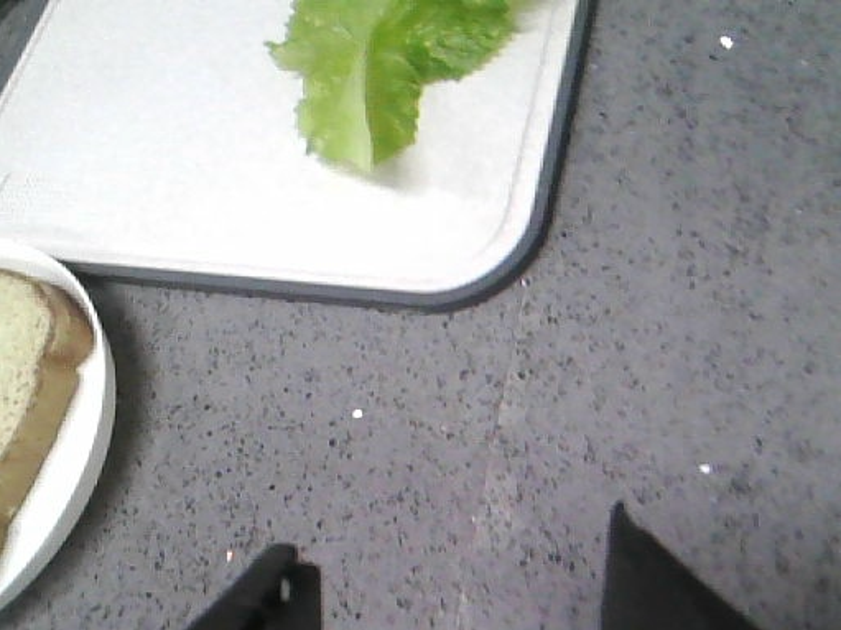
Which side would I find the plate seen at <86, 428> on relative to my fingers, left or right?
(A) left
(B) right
(A) left

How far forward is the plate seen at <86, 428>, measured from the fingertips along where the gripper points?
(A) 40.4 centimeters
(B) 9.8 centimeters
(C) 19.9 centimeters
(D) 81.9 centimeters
(C) 19.9 centimeters

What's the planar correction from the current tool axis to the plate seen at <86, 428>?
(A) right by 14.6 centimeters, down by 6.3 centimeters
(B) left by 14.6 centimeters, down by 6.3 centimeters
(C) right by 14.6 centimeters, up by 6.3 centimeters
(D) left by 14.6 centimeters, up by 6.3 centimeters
(B) left by 14.6 centimeters, down by 6.3 centimeters

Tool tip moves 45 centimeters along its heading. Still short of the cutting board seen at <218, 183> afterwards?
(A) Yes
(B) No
(B) No

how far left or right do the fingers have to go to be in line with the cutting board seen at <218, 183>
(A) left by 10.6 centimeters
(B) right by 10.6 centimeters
(A) left by 10.6 centimeters

